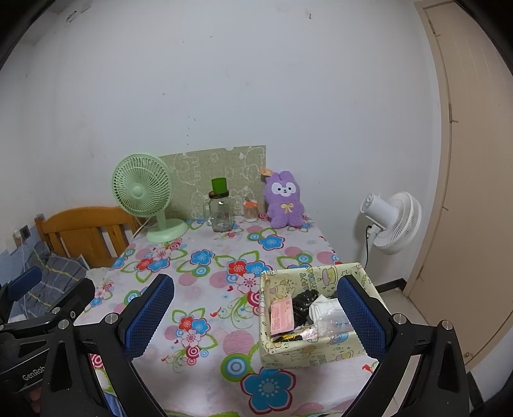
Is the green desk fan lost if only the right half of the frame is kept?
Yes.
If you were aiming the camera, would you swing it right or left to put the green desk fan dead centre?
Left.
